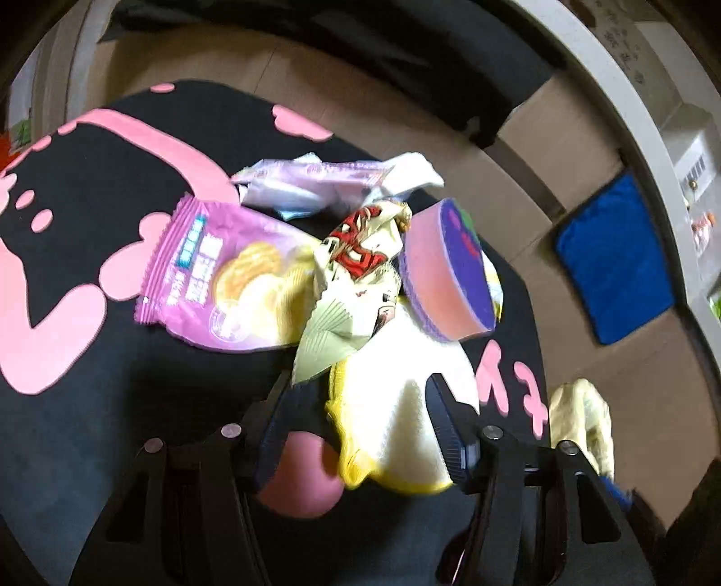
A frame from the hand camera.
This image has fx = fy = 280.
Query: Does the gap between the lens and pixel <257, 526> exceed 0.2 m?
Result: no
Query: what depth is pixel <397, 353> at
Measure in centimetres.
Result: It's roughly 13.6 cm from the lens.
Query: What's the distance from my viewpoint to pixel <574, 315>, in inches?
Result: 16.0 in or so.
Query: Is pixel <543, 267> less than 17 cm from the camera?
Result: no
